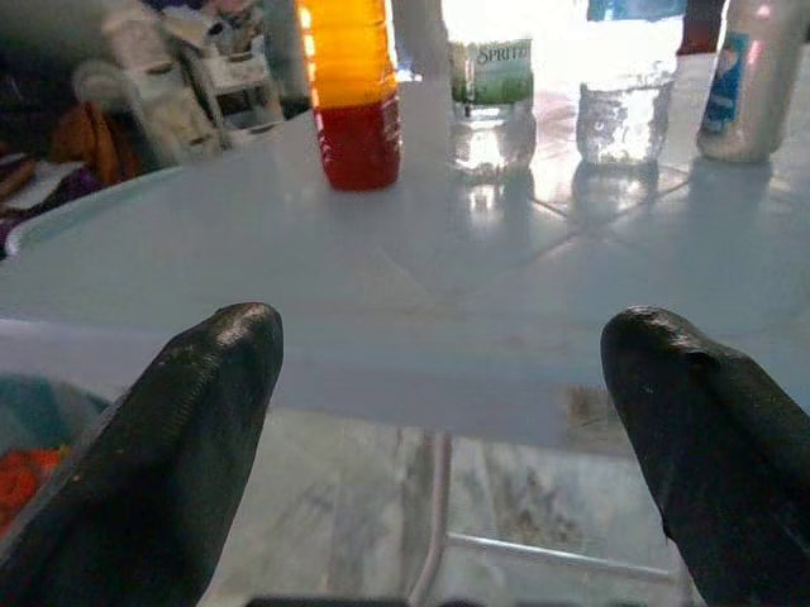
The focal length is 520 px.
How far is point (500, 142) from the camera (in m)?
0.359
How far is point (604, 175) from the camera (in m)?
0.364
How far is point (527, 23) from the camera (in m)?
0.327
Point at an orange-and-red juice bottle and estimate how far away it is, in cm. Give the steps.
Location: (351, 90)
Edge pixels: (312, 99), (398, 86)
Apparent size = √((398 − 312)² + (99 − 86)²) = 87 px
Actual size ≈ 6.1 cm
Distance = focal length × actual size / apparent size = 520 × 6.1 / 87 = 36.5 cm
